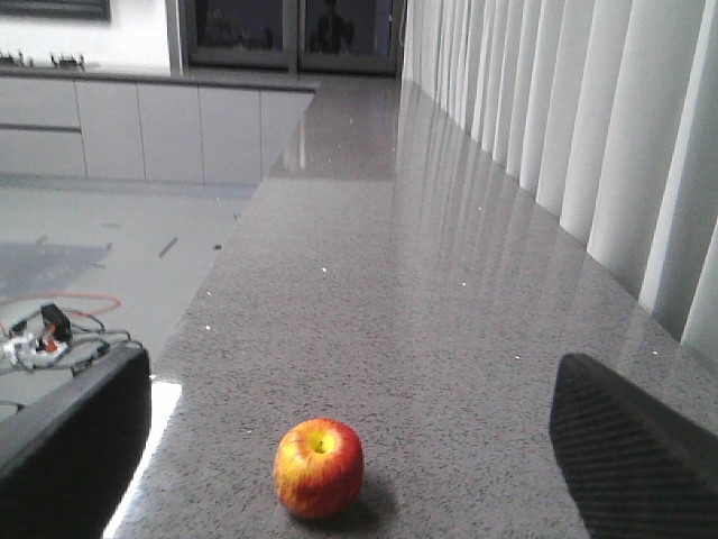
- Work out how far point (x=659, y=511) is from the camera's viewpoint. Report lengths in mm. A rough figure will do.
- 84 mm
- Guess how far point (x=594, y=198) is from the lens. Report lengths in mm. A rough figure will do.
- 1056 mm
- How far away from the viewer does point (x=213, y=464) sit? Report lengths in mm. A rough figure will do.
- 498 mm
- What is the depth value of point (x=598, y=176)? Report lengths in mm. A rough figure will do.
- 1040 mm
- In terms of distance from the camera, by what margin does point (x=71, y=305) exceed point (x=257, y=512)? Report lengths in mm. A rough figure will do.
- 2016 mm
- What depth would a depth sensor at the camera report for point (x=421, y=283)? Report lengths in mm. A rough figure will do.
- 870 mm
